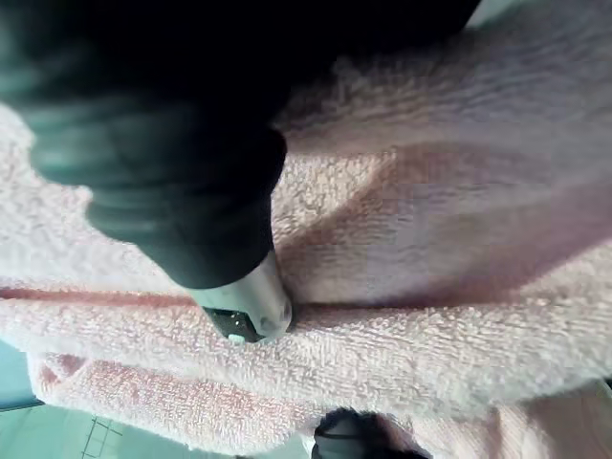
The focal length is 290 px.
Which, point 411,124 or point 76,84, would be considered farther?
point 411,124

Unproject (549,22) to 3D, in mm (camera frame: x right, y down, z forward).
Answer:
(58, -50, 65)

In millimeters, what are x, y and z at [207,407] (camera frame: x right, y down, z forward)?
(-44, 81, 140)

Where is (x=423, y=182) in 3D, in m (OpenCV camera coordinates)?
(0.038, -0.018, 0.089)

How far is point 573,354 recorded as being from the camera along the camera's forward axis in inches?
3.94

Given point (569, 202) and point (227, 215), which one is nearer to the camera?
point (227, 215)

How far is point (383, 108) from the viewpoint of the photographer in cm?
7.9

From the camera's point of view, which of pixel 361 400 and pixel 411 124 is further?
pixel 361 400

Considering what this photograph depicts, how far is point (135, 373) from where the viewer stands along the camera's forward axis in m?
0.137

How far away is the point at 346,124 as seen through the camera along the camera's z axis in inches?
3.23

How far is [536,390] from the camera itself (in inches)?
4.06

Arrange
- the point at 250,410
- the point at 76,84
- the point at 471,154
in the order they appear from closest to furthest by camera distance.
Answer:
the point at 76,84 → the point at 471,154 → the point at 250,410

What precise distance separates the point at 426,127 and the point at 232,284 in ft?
0.225

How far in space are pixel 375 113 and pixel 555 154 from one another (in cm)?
5.3

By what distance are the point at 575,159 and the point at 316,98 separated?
0.249ft

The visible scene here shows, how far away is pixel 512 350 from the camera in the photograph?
10.1 cm

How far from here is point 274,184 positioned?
0.234ft

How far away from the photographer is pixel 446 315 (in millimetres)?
101

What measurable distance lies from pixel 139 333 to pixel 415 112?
0.116 meters

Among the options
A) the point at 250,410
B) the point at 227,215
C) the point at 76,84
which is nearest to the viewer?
the point at 76,84

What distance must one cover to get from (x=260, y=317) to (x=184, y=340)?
0.122ft

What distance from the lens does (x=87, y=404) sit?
0.137 m

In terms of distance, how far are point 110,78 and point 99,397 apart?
152 mm
